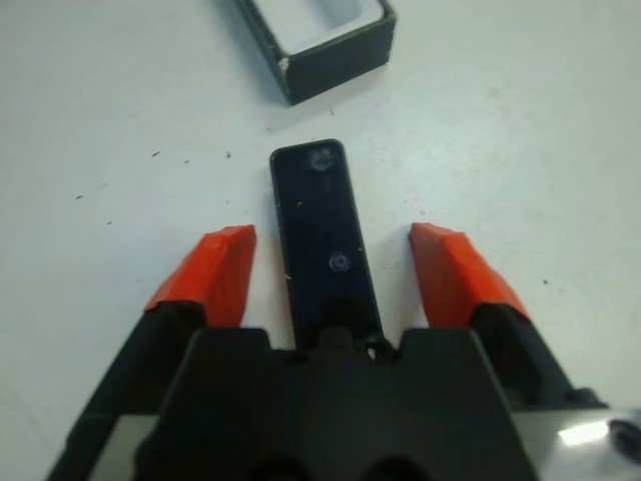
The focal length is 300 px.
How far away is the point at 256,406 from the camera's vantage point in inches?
1.86

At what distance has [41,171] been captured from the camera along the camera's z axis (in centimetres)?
13.3

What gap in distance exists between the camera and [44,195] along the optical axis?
0.13m

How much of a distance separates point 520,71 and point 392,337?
12.6 cm

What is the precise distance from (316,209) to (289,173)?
1.8 cm

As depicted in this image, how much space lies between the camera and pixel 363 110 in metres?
0.13

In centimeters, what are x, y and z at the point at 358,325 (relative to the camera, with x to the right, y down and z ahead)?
(0.9, 2.2, 10.2)

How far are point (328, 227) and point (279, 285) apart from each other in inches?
1.19

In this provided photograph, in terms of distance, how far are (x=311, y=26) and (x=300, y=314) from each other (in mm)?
127

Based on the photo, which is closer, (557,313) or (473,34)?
(557,313)

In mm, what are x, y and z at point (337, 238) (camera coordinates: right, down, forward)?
(2, -7, 108)

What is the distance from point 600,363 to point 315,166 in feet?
0.42

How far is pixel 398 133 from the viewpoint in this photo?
12.6 cm

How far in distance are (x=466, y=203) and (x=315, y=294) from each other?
0.07m

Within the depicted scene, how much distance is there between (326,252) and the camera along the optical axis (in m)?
0.11

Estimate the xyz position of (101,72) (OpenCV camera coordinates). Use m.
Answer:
(-0.109, -0.089, 0.140)

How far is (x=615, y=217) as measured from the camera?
116 millimetres

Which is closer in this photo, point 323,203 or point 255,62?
point 323,203

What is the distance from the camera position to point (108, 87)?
13.8 centimetres

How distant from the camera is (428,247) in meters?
0.10
